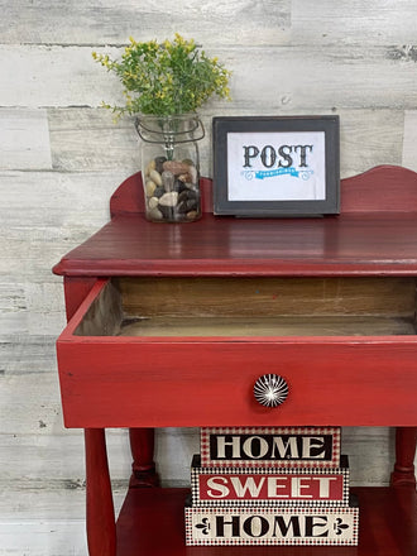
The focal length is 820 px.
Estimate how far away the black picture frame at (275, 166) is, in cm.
159.7
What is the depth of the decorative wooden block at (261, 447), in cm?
157.7
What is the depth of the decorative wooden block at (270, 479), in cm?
159.4
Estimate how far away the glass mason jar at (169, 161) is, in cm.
151.6
